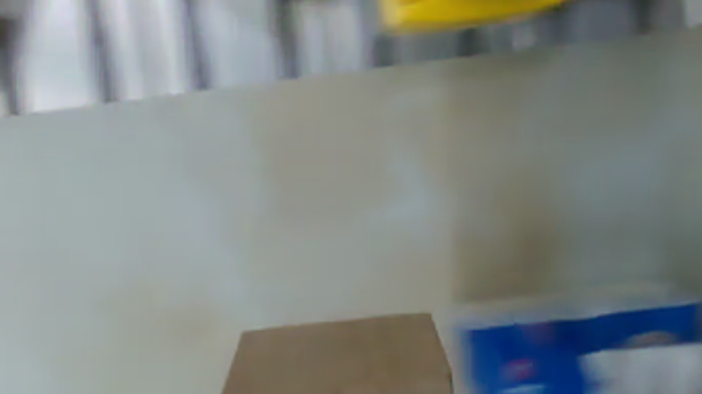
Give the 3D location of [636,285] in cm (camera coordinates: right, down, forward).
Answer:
(13.1, 4.1, 42.8)

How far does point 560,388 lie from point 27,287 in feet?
0.776

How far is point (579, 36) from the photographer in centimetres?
42.6

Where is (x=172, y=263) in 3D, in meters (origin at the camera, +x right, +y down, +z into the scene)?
(-0.080, 0.030, 0.419)

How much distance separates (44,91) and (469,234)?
0.658ft

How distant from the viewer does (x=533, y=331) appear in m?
0.395

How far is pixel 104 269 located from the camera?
0.418m

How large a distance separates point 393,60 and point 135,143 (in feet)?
0.399

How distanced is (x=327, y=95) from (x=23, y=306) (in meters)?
0.164

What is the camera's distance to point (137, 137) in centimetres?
41.6

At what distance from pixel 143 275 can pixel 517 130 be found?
0.181 m

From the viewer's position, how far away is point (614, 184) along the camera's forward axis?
1.408 ft

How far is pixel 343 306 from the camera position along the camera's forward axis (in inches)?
16.73

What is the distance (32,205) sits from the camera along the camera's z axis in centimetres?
41.5

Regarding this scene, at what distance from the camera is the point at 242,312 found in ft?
1.385

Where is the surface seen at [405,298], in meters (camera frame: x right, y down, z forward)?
(0.025, 0.046, 0.426)

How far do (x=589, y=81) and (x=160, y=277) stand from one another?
215mm

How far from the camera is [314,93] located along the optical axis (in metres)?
0.420
